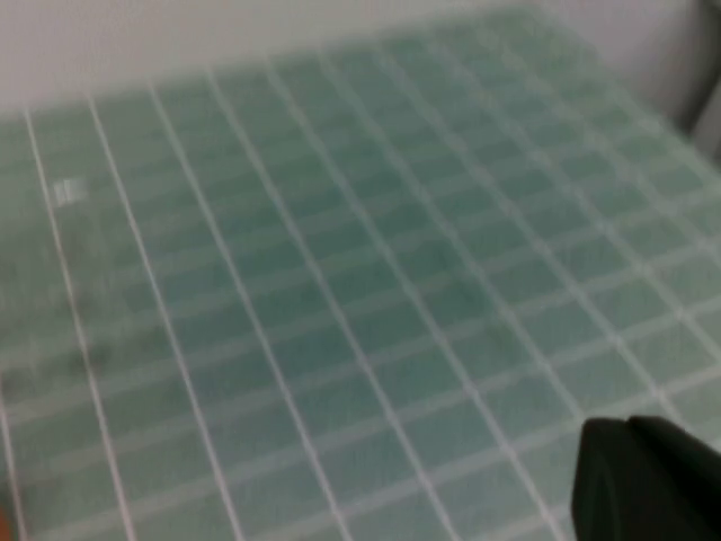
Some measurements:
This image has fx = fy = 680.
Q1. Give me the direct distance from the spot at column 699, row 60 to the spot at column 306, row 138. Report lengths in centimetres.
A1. 56.4

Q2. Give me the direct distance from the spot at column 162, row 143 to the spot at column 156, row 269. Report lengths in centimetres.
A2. 12.2

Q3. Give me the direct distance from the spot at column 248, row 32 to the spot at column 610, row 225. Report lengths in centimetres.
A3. 32.1

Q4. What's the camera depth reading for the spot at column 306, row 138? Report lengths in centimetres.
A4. 52.9

